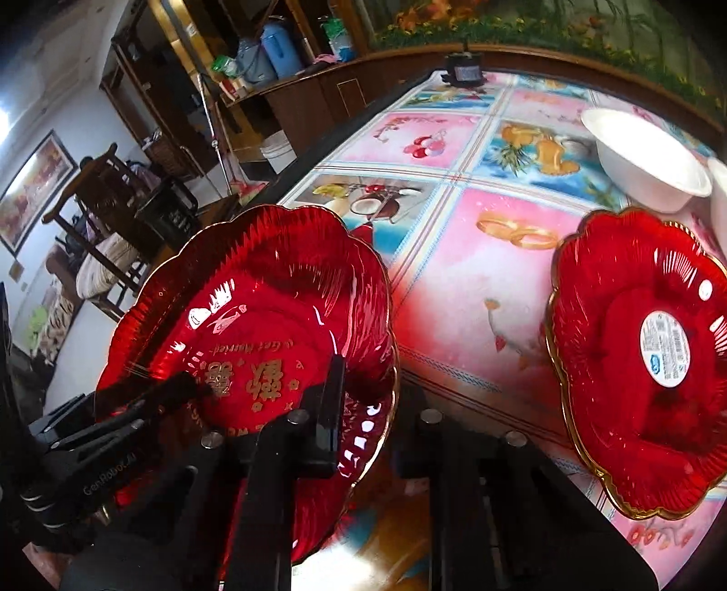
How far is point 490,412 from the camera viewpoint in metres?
0.10

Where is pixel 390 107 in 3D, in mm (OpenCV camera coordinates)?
(42, -265, 324)

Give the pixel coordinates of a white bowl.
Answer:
(644, 159)

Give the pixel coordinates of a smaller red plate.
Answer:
(636, 364)

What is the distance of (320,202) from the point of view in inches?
8.84

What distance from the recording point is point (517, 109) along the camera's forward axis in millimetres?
241

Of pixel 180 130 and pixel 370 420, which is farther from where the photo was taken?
pixel 180 130

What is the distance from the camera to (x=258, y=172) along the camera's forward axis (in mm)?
1931

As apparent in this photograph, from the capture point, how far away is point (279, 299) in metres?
0.17

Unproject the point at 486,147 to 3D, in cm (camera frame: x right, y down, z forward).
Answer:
(11.3, -13.4, 20.7)

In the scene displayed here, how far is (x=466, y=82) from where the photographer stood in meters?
0.31

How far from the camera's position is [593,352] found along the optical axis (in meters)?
0.10

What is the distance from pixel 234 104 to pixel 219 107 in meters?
0.29

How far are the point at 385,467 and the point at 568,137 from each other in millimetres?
320

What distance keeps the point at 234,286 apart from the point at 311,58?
1490 millimetres

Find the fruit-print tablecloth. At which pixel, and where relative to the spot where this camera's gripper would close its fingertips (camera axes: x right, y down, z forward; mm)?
[455,273], offset (50, -49, 17)

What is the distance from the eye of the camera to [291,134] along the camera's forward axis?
4.586 feet

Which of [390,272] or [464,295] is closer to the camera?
[464,295]

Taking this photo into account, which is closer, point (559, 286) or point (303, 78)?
point (559, 286)

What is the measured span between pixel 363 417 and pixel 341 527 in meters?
0.05
